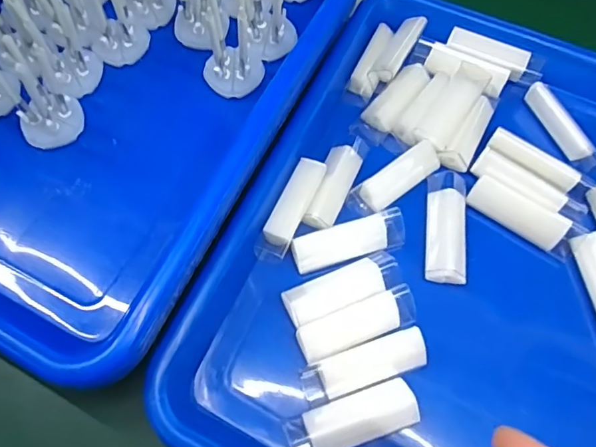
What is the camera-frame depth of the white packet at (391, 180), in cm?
31.8
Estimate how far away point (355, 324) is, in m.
0.268
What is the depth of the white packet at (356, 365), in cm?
26.4
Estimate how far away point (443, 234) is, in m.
0.300
